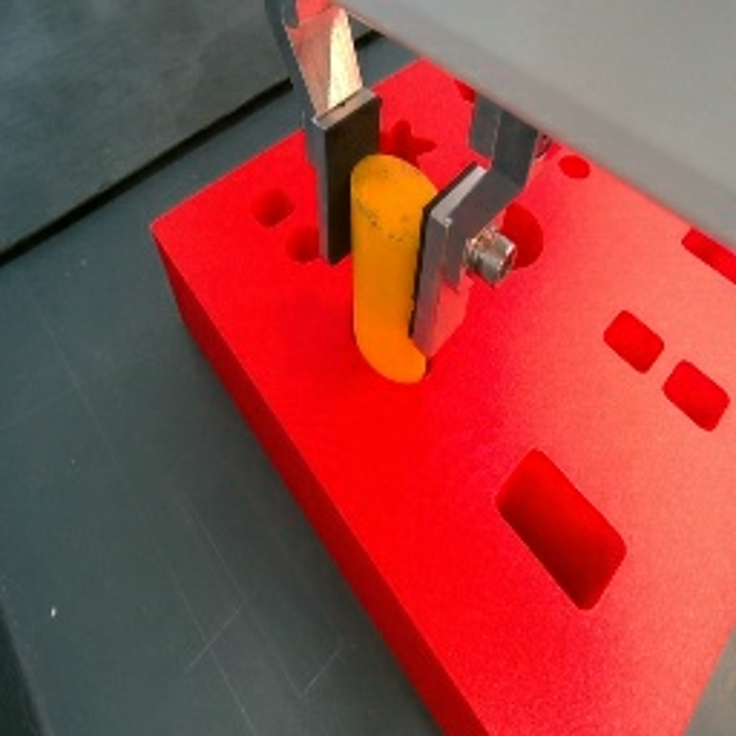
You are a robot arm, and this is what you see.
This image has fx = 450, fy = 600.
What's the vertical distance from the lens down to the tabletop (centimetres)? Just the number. 18.1
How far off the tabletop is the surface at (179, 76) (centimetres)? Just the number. 2.9
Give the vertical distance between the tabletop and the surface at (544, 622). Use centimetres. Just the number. 4.8
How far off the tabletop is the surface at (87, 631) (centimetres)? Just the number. 0.0
